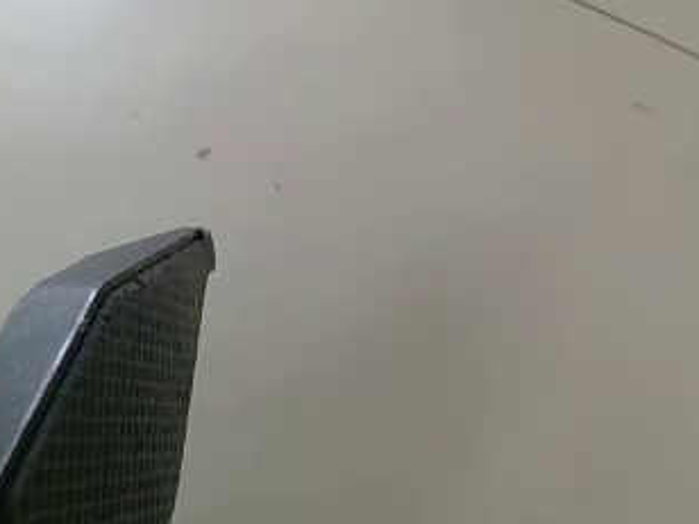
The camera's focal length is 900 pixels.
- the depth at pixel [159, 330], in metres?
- approx. 0.086 m
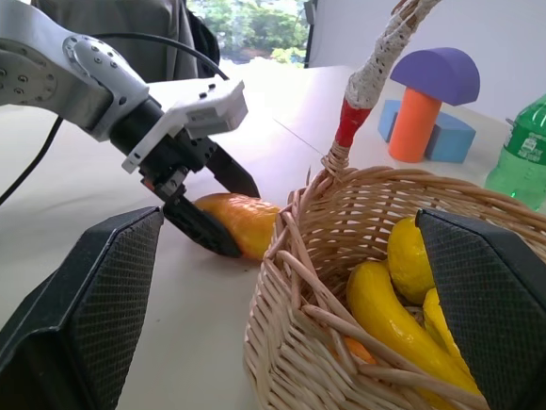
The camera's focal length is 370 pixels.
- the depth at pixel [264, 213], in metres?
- approx. 0.307 m
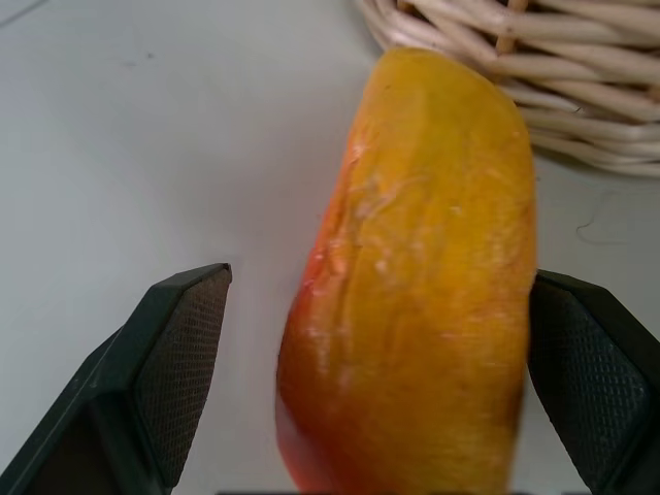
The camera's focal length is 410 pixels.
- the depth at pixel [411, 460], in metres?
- approx. 0.064 m
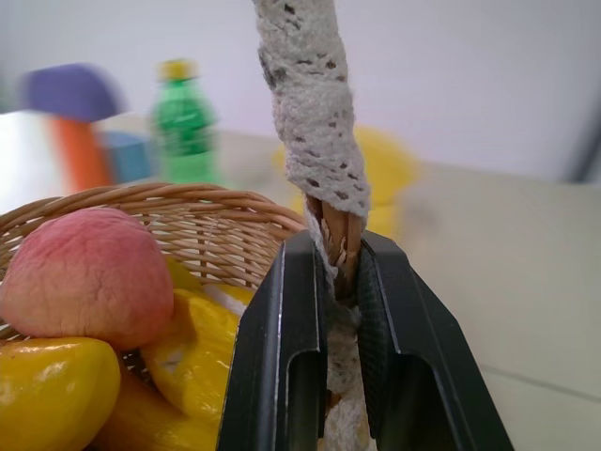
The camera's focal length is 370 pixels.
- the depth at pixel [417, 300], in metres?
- approx. 0.065 m
